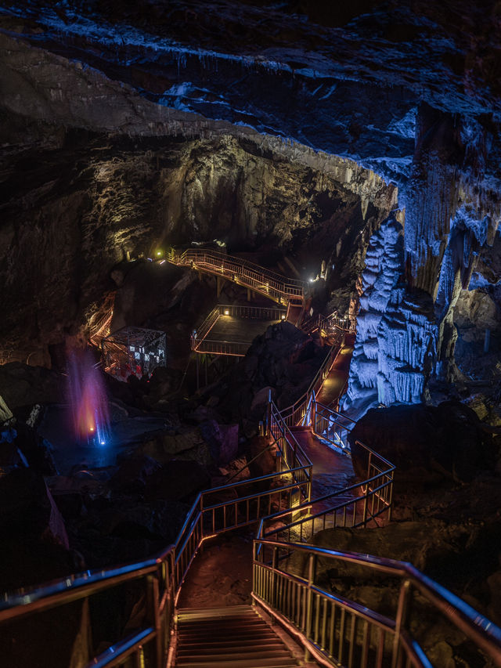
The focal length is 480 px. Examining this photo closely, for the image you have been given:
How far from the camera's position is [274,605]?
482 cm

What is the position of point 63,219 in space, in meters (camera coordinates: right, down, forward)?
(-7.26, -4.44, 18.56)

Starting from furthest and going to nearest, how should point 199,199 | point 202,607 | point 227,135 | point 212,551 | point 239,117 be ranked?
point 199,199 → point 227,135 → point 239,117 → point 212,551 → point 202,607

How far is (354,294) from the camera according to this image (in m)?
20.4

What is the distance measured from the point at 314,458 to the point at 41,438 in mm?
6721

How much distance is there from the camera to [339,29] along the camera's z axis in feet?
19.3

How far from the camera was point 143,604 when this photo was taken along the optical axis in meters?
4.74

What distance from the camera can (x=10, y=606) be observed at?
1603 millimetres

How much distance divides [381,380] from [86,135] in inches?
476

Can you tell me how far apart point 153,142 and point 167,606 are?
1791cm

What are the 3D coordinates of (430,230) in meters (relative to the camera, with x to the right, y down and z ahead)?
(3.91, -2.25, 10.40)

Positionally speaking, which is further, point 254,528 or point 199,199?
point 199,199

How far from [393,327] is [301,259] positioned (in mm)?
15889

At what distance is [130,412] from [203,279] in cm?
1049

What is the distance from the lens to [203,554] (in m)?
6.98

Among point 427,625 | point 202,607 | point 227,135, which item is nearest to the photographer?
point 427,625

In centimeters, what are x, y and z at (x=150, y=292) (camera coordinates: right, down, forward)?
(-490, -204, 2344)

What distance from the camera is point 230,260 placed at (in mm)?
24516

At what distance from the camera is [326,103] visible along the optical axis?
10273 mm

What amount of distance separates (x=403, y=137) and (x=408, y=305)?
403 cm

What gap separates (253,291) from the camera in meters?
24.1

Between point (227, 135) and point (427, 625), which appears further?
point (227, 135)

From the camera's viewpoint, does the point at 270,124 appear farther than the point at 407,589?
Yes
